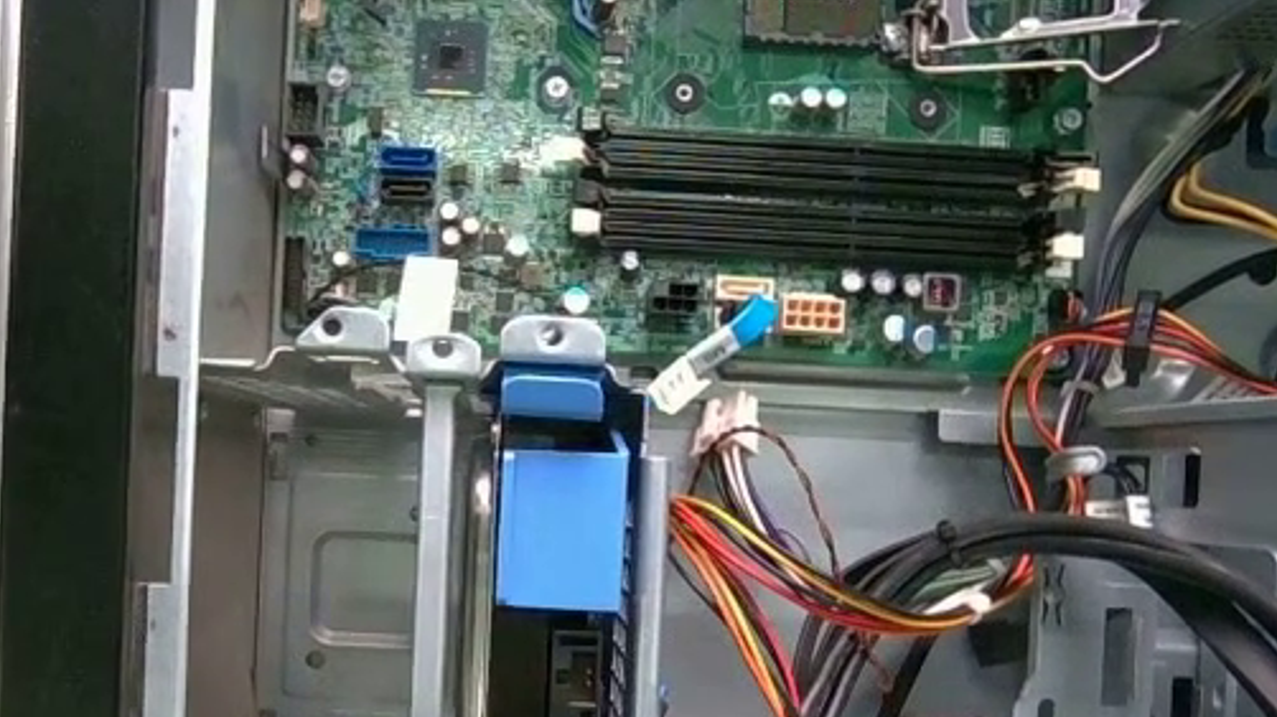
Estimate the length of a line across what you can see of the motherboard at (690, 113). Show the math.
Real size ≈ 24.1 cm
Opposite edges: (286, 113), (1084, 113)
Apparent size = 1084 − 286 = 798 px
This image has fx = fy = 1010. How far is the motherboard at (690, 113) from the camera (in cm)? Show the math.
Distance = focal length × real size / apparent size = 1010 × 24.1 / 798 = 30.5 cm
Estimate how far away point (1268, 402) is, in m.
0.222
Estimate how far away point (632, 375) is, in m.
0.314
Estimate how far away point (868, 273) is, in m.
0.302
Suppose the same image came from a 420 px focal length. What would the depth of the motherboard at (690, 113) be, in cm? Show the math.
Distance = focal length × real size / apparent size = 420 × 24.1 / 798 = 12.7 cm
